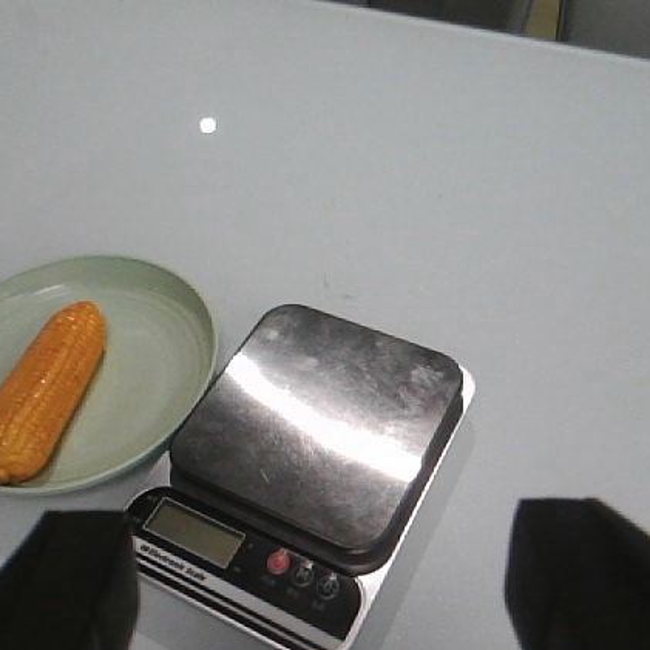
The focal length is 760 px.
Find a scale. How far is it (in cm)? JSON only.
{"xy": [275, 508], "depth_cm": 40.0}
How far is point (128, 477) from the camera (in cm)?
46.0
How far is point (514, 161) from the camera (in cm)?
64.4
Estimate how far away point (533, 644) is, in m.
0.103
